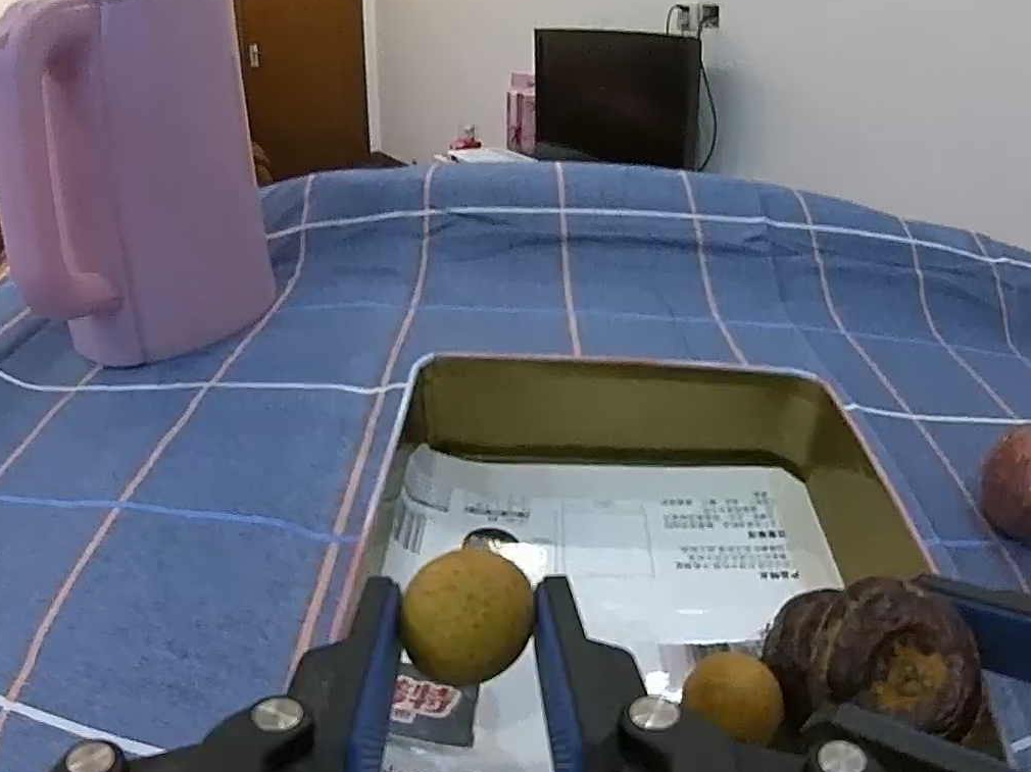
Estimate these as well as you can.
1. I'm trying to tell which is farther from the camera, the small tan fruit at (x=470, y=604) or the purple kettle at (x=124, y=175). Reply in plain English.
In terms of distance to the camera, between the small tan fruit at (x=470, y=604) and the purple kettle at (x=124, y=175) the larger belongs to the purple kettle.
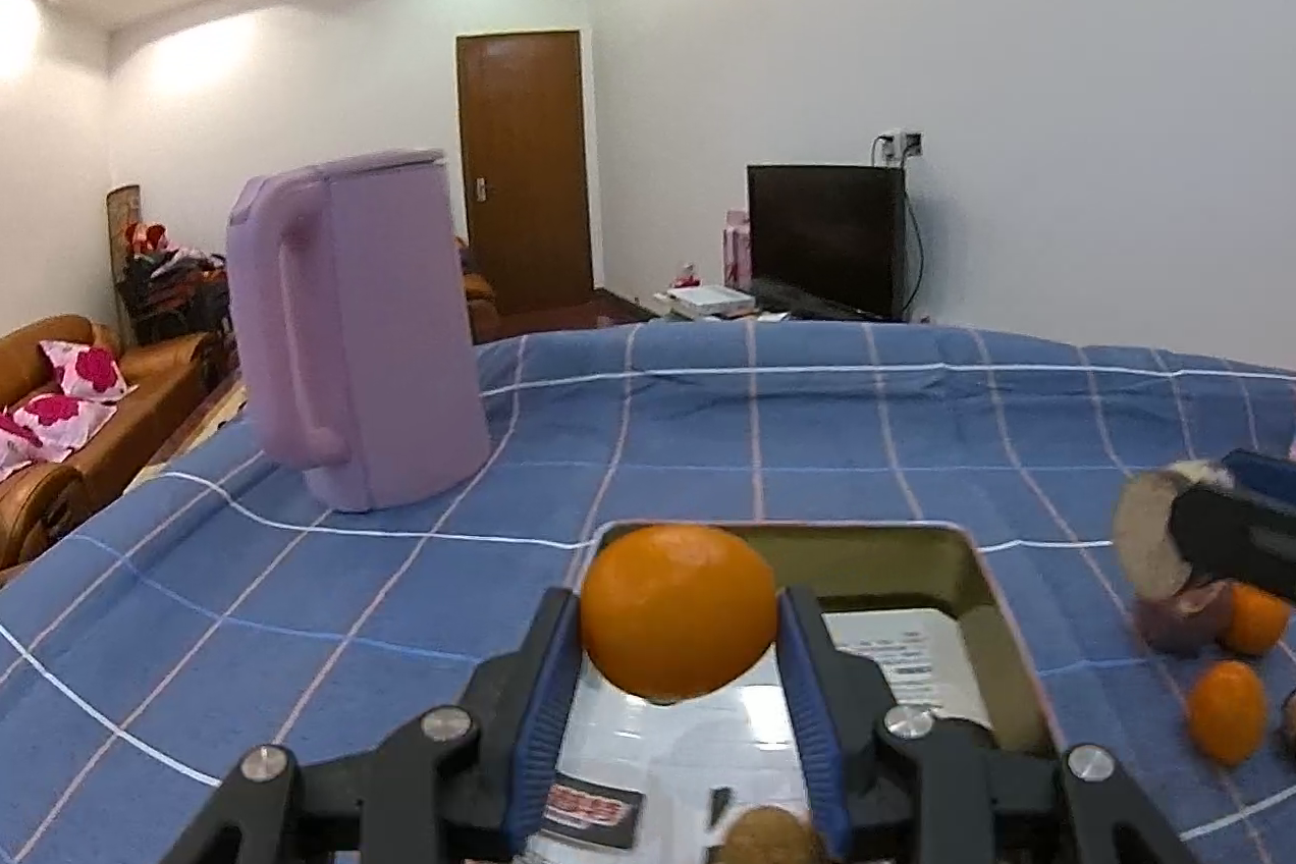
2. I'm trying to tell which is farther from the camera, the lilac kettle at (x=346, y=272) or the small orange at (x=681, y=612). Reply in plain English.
In terms of distance to the camera, between the lilac kettle at (x=346, y=272) and the small orange at (x=681, y=612) the larger belongs to the lilac kettle.
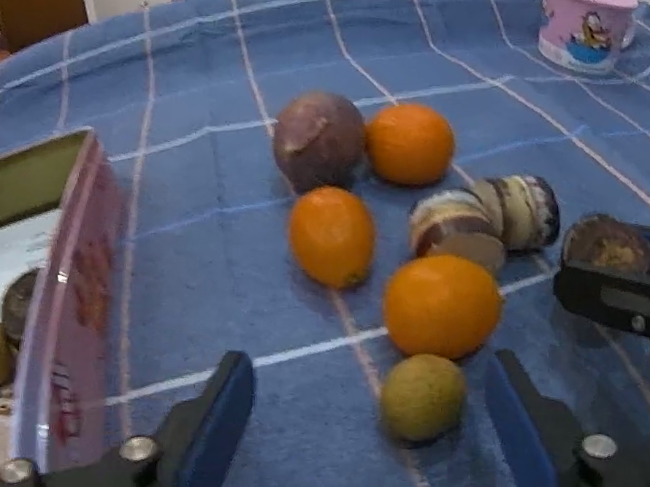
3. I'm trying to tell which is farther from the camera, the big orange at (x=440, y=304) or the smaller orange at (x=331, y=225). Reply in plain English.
In terms of distance to the camera, between the big orange at (x=440, y=304) and the smaller orange at (x=331, y=225) the larger belongs to the smaller orange.
